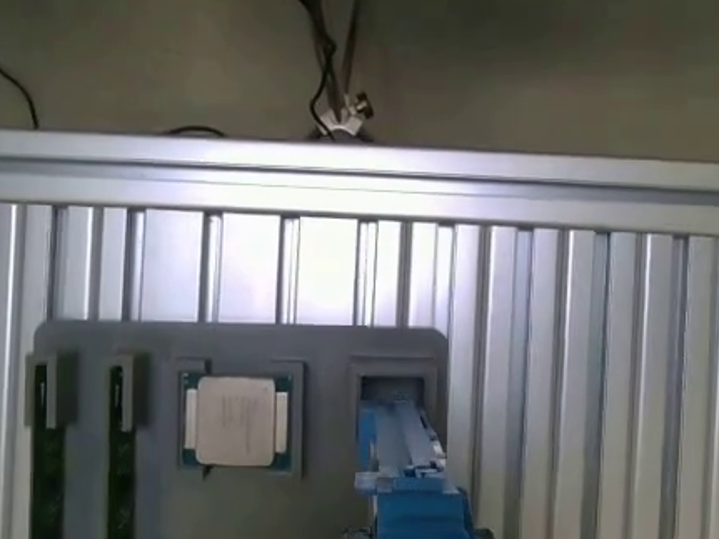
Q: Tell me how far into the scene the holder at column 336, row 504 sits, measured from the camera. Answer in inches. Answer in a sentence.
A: From where the picture was taken, the holder at column 336, row 504 is about 12.5 inches away.
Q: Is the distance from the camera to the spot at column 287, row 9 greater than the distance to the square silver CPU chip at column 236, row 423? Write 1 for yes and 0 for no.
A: 1
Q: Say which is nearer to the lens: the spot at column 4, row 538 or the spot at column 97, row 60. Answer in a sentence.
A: Comparing the spot at column 4, row 538 with the spot at column 97, row 60, the nearer to the camera is the spot at column 4, row 538.
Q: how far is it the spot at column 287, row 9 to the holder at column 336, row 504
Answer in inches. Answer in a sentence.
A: A string stretched from the spot at column 287, row 9 to the holder at column 336, row 504 would measure 41.9 inches.
